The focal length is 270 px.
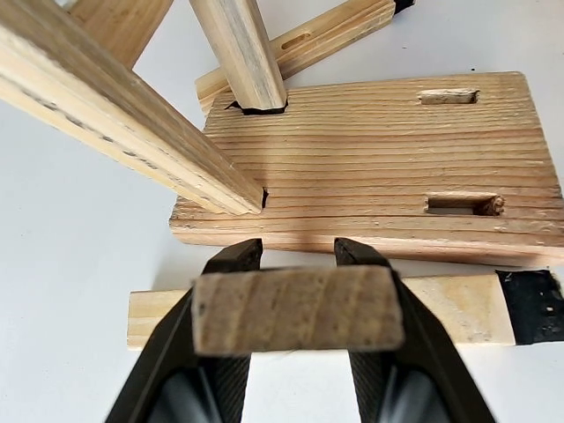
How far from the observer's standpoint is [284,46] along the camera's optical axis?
8.61 inches

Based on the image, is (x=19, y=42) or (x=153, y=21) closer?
(x=19, y=42)

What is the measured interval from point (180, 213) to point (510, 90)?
221 millimetres

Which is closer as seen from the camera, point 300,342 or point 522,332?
point 300,342

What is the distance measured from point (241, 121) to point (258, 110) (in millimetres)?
15

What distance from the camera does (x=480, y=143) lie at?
0.507ft

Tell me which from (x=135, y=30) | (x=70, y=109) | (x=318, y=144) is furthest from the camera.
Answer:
(x=318, y=144)

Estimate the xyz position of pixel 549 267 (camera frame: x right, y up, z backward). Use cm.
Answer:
(13.9, -2.1, -14.1)

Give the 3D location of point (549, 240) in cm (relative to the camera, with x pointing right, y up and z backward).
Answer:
(12.7, -0.6, -12.9)

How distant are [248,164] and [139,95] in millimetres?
90

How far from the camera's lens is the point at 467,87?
0.172 m

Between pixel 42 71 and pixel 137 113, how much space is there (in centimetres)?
2.4

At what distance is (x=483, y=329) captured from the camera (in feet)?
0.418

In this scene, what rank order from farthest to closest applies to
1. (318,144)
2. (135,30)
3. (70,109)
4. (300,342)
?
(318,144) > (135,30) > (70,109) > (300,342)

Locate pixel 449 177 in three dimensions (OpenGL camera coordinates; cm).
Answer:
(8.9, 2.8, -14.9)

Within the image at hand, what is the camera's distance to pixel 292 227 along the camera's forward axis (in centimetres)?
15.2

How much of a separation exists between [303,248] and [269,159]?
0.063 m

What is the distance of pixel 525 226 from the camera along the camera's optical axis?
13.3 centimetres

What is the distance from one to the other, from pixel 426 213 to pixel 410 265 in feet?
0.105

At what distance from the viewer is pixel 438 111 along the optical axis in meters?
0.168

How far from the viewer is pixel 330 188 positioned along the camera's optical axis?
0.518ft

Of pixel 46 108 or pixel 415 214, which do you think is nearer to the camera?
pixel 46 108

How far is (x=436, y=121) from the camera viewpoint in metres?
0.165
